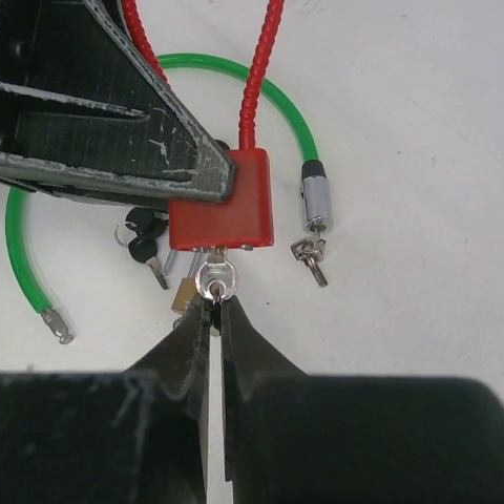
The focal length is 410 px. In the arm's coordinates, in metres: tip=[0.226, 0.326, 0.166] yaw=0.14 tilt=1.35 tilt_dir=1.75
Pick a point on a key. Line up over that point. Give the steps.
Key: at (143, 251)
Going straight down, the gripper lands at: (217, 303)
Error right in the image ≈ -0.085 m
Error up in the image ≈ 0.097 m
Image right, in the arm's axes = (cos(yaw), sin(yaw)) = (cos(0.14), sin(0.14)) = (0.990, 0.140)
Image up, in the arm's axes = (-sin(yaw), cos(yaw)) = (-0.140, 0.990)
Move = error right · image right + error up · image up = -0.085 · (0.990, 0.140) + 0.097 · (-0.140, 0.990) = (-0.098, 0.084) m
New position = tip + move = (0.226, 0.326) + (-0.098, 0.084) = (0.128, 0.410) m
Length of the move = √((-0.098)² + 0.084²) = 0.129 m
Lined up to begin with (within 0.02 m)? 0.129 ≥ 0.02, so no
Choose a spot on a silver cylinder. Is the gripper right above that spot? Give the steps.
Silver cylinder: at (314, 186)
Going straight down, the gripper lands at: (217, 303)
Error right in the image ≈ 0.052 m
Error up in the image ≈ 0.135 m
Image right, in the arm's axes = (cos(yaw), sin(yaw)) = (cos(0.14), sin(0.14)) = (0.990, 0.140)
Image up, in the arm's axes = (-sin(yaw), cos(yaw)) = (-0.140, 0.990)
Move = error right · image right + error up · image up = 0.052 · (0.990, 0.140) + 0.135 · (-0.140, 0.990) = (0.033, 0.141) m
New position = tip + move = (0.226, 0.326) + (0.033, 0.141) = (0.259, 0.467) m
Length of the move = √(0.033² + 0.141²) = 0.145 m
Lined up (within 0.02 m)? 0.145 ≥ 0.02, so no
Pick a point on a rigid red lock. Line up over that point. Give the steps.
Rigid red lock: at (236, 223)
Going straight down, the gripper lands at: (217, 303)
Error right in the image ≈ 0.011 m
Error up in the image ≈ 0.015 m
Image right, in the arm's axes = (cos(yaw), sin(yaw)) = (cos(0.14), sin(0.14)) = (0.990, 0.140)
Image up, in the arm's axes = (-sin(yaw), cos(yaw)) = (-0.140, 0.990)
Move = error right · image right + error up · image up = 0.011 · (0.990, 0.140) + 0.015 · (-0.140, 0.990) = (0.009, 0.016) m
New position = tip + move = (0.226, 0.326) + (0.009, 0.016) = (0.235, 0.342) m
Length of the move = √(0.009² + 0.016²) = 0.018 m
Lined up to begin with (within 0.02 m)? 0.018 < 0.02, so yes
